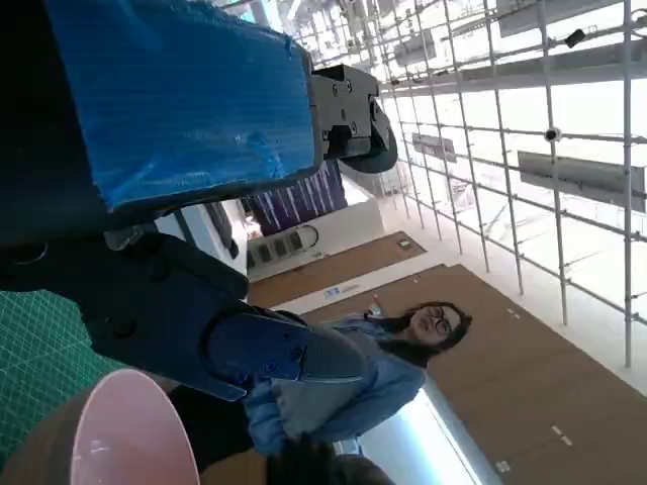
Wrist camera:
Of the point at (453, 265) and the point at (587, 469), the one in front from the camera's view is the point at (587, 469).
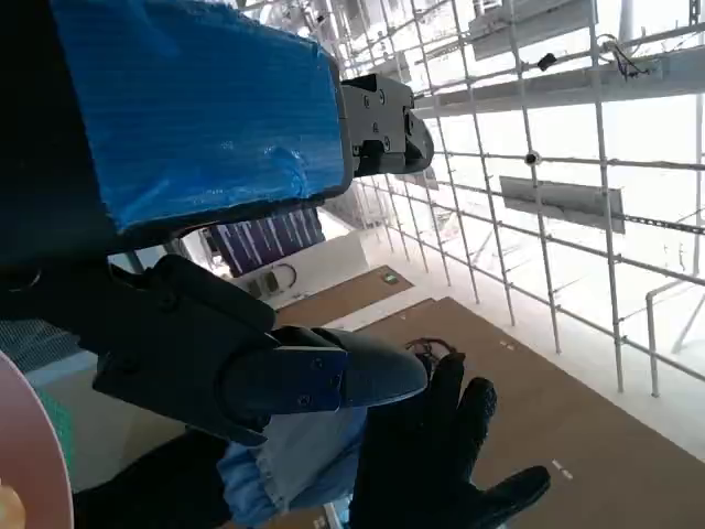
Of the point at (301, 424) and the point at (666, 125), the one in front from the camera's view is the point at (301, 424).
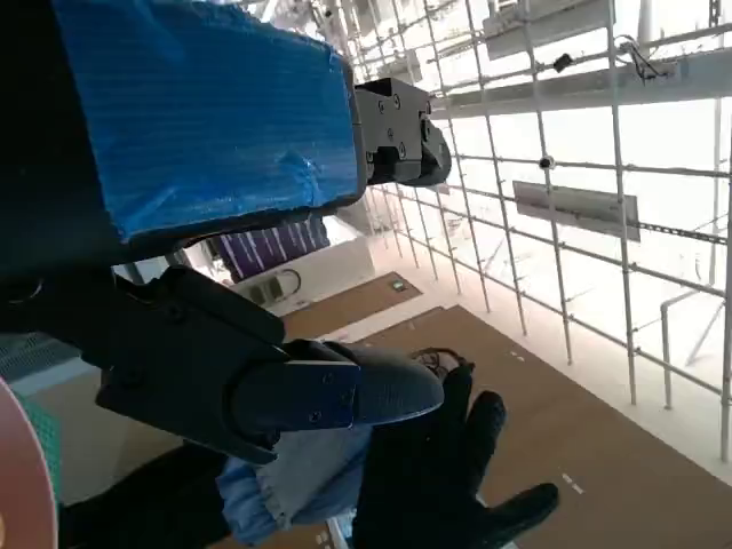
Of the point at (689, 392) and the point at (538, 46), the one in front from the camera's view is the point at (689, 392).
